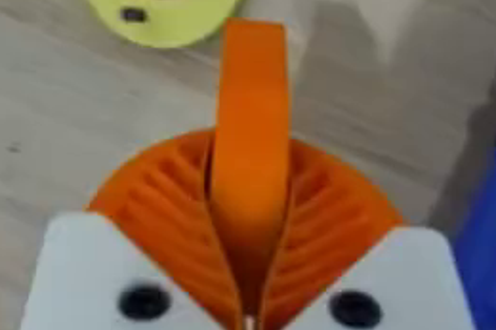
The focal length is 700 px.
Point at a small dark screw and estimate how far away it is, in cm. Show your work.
Position in the image: (145, 300)
Edge pixels: (119, 303), (170, 303)
Size in pixels = 170 - 119 = 51 px
Physical size ~ 1.0 cm
Depth = focal length * physical size / size in pixels = 700 * 1.0 / 51 = 13.7 cm
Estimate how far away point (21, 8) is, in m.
0.395
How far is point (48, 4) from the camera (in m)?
0.393
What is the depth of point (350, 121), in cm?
37.9
